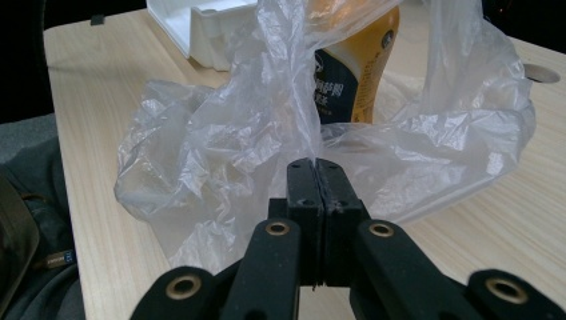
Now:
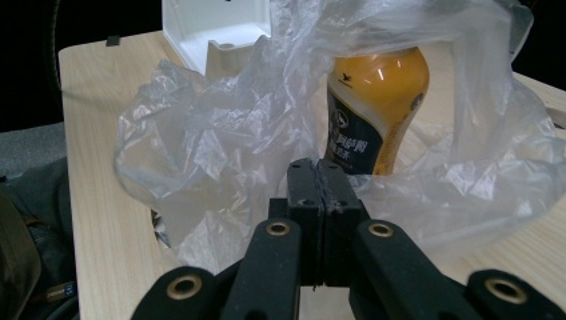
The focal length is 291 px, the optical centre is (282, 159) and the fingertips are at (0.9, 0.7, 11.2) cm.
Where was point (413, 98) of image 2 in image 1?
[383, 34]
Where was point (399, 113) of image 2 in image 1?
[370, 51]
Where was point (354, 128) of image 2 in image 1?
[329, 71]
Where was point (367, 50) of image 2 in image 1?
out of view
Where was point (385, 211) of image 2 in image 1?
[360, 164]
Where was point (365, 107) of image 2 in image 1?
[337, 47]
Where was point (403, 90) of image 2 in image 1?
[373, 27]
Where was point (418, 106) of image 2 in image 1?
[390, 44]
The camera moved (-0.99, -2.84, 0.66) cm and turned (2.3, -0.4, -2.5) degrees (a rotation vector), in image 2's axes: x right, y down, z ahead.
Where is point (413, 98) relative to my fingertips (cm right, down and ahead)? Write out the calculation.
Same point in image 1: (383, 34)
Lens distortion: small
Without the rotation = (383, 34) rotated by (-2.3, 0.4, 2.5) degrees = (389, 52)
Parallax in y = 52 - 98 = -46 px
Pixels from centre = 52 - 159 = -107 px
Depth = (focal length · move down - pixels from centre · move ahead) / parallax = (291 · (-2.84) - (-107) · 0.66) / (-46) = (-826.44 - (-70.62)) / (-46) = -755.82 / (-46) = 16.4 cm
Right of the camera = (x - centre x) · depth / focal length = (413 - 282) · 16.4 / 291 = 7.4 cm
Down from the camera = (y - centre y) · depth / focal length = (98 - 159) · 16.4 / 291 = -3.4 cm
From the fingertips = (right, down, depth) - fingertips = (7.4, -3.4, 16.4) - (0.9, 0.7, 11.2) = (6.5, -4.1, 5.2) cm
Between the fingers? no
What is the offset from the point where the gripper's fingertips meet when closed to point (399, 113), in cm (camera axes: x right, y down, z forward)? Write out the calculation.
Same point in image 1: (370, 51)
Lens distortion: small
Without the rotation = (370, 51) rotated by (-2.3, 0.4, 2.5) degrees = (375, 68)
Parallax in y = 68 - 113 = -45 px
Pixels from centre = 68 - 159 = -91 px
Depth = (focal length · move down - pixels from centre · move ahead) / parallax = (291 · (-2.84) - (-91) · 0.66) / (-45) = (-826.44 - (-60.06)) / (-45) = -766.38 / (-45) = 17.0 cm
Right of the camera = (x - centre x) · depth / focal length = (399 - 282) · 17.0 / 291 = 6.8 cm
Down from the camera = (y - centre y) · depth / focal length = (113 - 159) · 17.0 / 291 = -2.7 cm
From the fingertips = (right, down, depth) - fingertips = (6.8, -2.7, 17.0) - (0.9, 0.7, 11.2) = (5.9, -3.4, 5.8) cm
Between the fingers? no
